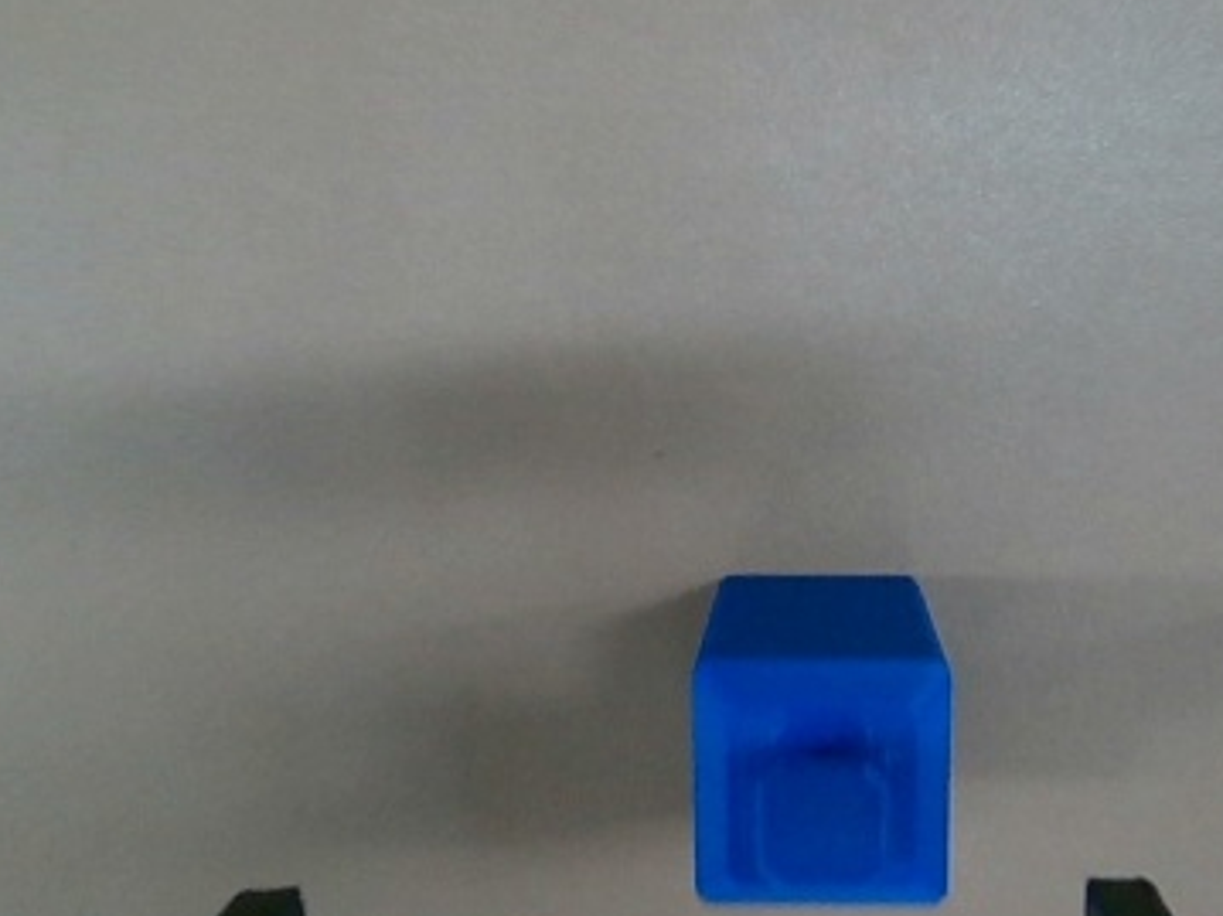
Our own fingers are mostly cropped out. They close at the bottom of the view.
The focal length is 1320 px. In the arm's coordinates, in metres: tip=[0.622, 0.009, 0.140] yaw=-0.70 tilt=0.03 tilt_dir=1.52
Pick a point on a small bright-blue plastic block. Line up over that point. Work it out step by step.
Small bright-blue plastic block: at (819, 675)
Where the gripper would land: (747, 674)
Offset right in the image ≈ 0.012 m
Offset up in the image ≈ 0.000 m
Image right, in the arm's axes = (cos(yaw), sin(yaw)) = (cos(-0.70), sin(-0.70)) = (0.765, -0.644)
Image up, in the arm's axes = (-sin(yaw), cos(yaw)) = (0.644, 0.765)
Move = offset right × image right + offset up × image up = 0.012 × (0.765, -0.644) + 0.000 × (0.644, 0.765) = (0.009, -0.008) m
Goal = tip + move = (0.622, 0.009) + (0.009, -0.008) = (0.631, 0.001) m
Distance to move = √(0.009² + (-0.008)²) = 0.012 m
Lined up already (within 0.02 m)? 0.012 < 0.02, so yes
